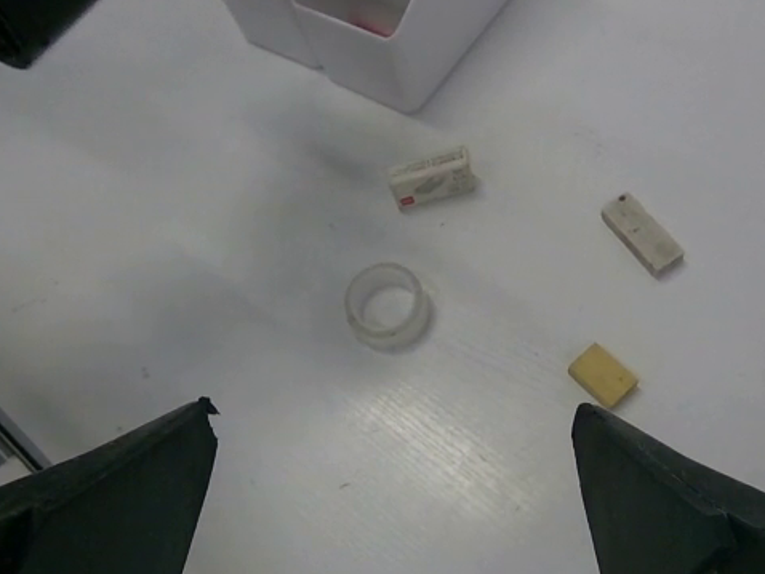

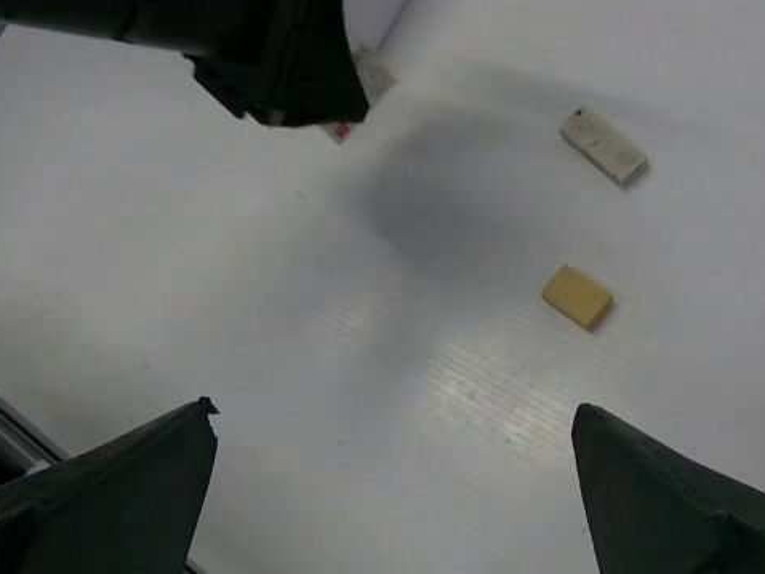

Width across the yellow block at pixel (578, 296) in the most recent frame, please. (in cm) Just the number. 2.3
